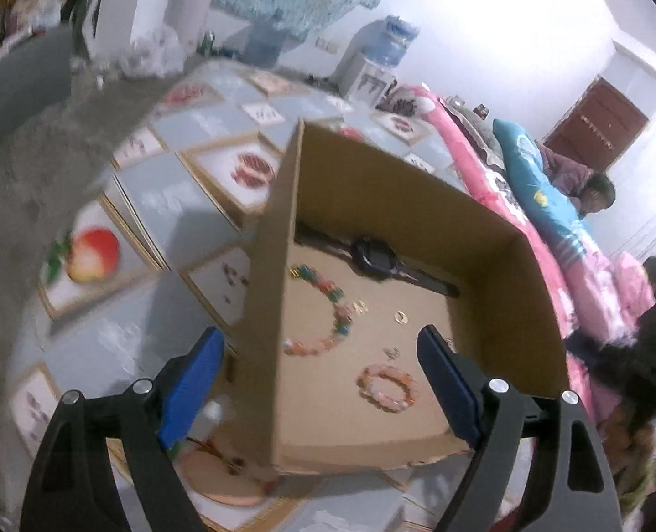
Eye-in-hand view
Seen from the camera, of the spot at pixel (250, 288) and the open cardboard box at (410, 186) the further one is the open cardboard box at (410, 186).
The image puts the spot at pixel (510, 63) at a depth of 1.47m.
In the comparison between the spot at pixel (478, 42) and the watch at (376, 259), the closer to the camera is the watch at (376, 259).
The open cardboard box at (410, 186) lies at a distance from the watch at (376, 259) of about 0.08m.
The depth of the spot at pixel (417, 263) is 0.33m.
The spot at pixel (91, 297) has a depth from the camera of 0.15m.
In this image, the depth of the spot at pixel (507, 65) is roughly 1.50m.
The distance of the spot at pixel (417, 263) from the spot at pixel (163, 69) is about 1.60m.
